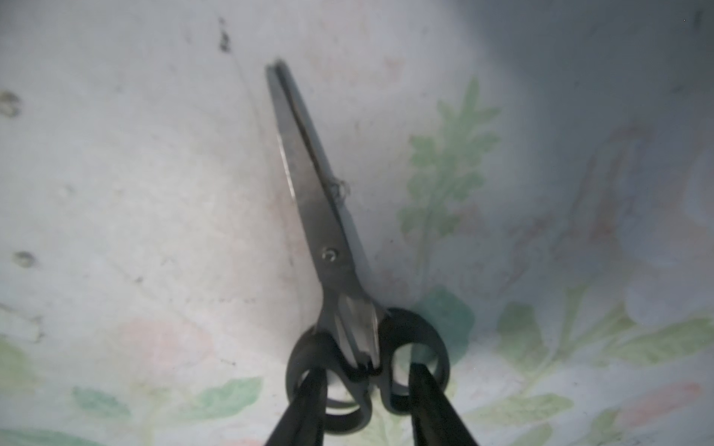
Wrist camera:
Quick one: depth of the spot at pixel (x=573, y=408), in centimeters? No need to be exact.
13 centimeters
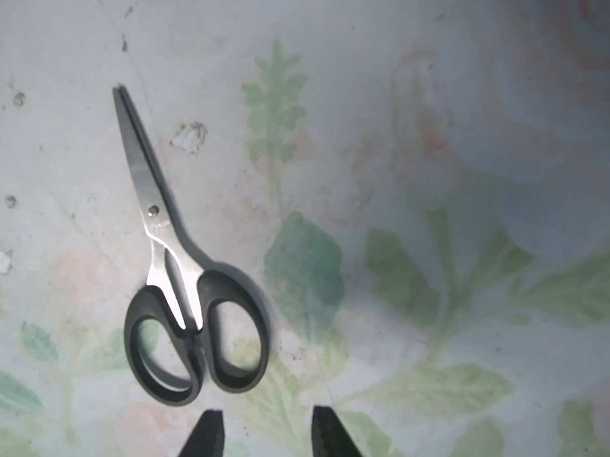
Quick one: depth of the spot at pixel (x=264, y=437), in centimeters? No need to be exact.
14 centimeters
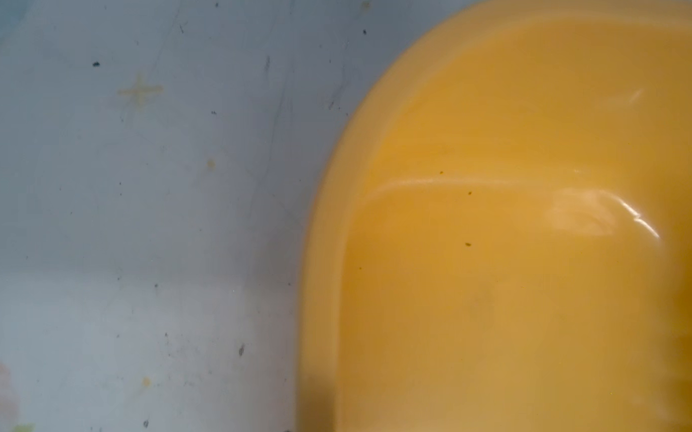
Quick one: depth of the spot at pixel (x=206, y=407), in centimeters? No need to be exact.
17 centimeters
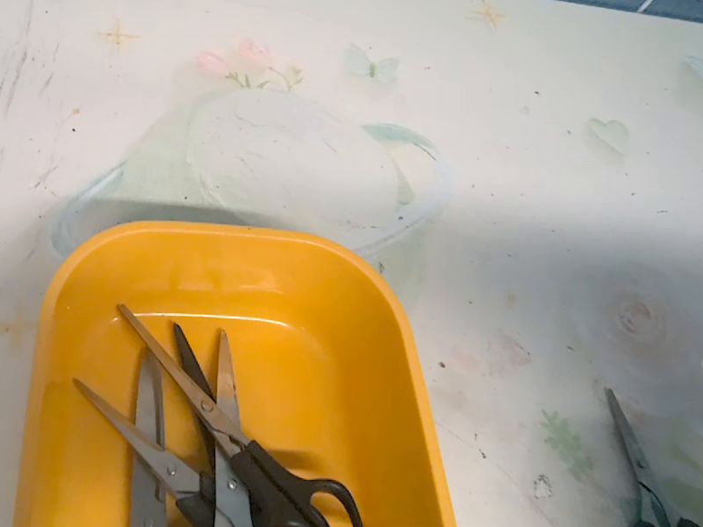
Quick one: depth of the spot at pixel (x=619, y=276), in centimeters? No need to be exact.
45 centimeters
